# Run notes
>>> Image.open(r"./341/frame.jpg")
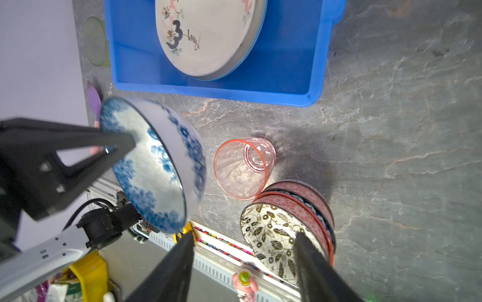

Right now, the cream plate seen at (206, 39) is 29.6cm from the gripper tips.
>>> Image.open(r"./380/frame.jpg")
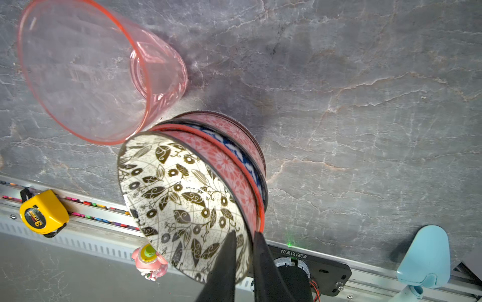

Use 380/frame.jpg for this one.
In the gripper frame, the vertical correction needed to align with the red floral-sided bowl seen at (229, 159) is 3.4cm up.
